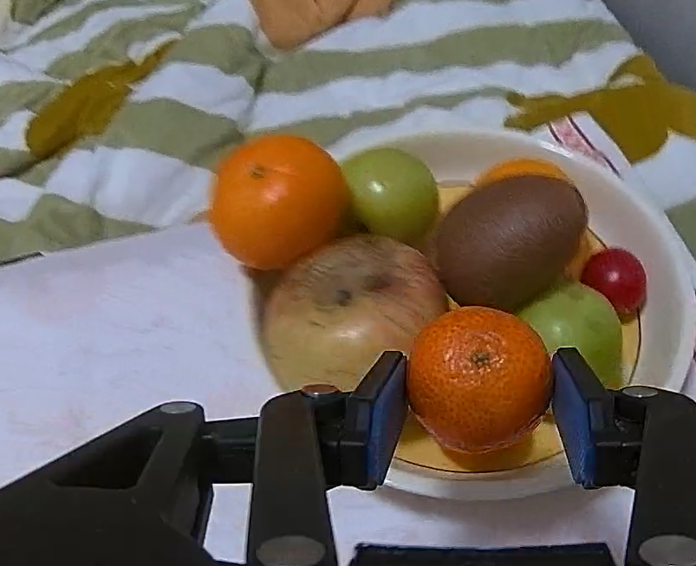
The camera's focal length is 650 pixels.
What's the length of the vector from the surface at <427, 464> to the surface at <582, 183>?
16.7 centimeters

Give the depth of the surface at <582, 183> relative to the camera.
31.4 centimeters

Looking at this photo, what's the depth of the surface at <432, 77>?
71.7 centimeters

Find the depth of the surface at <688, 238>.
46.5 centimeters

Report the depth value at the surface at <56, 494>.
7.6 centimeters

How far away from the viewer does the surface at <427, 464> sit?
24.1 centimeters

How far off is the surface at <237, 197> from whoever took this picture?
25.8 centimeters

The surface at <612, 298>: less than 21 centimeters from camera?
No

